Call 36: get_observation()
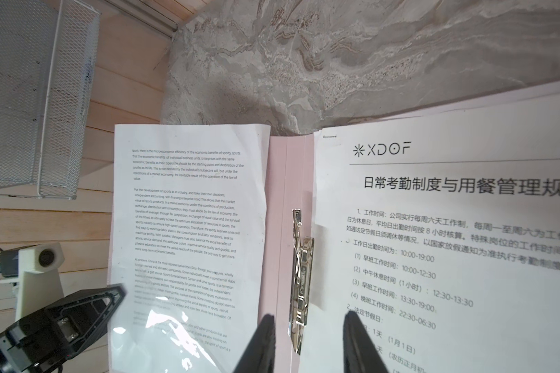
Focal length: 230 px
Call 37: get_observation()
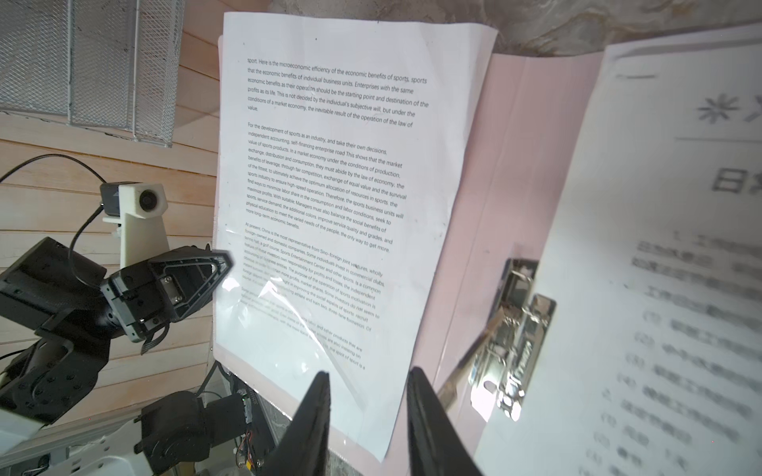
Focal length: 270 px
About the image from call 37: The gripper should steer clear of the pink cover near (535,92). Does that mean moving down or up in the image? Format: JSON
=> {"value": "down"}
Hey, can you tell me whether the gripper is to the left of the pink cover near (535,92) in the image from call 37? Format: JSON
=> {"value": true}
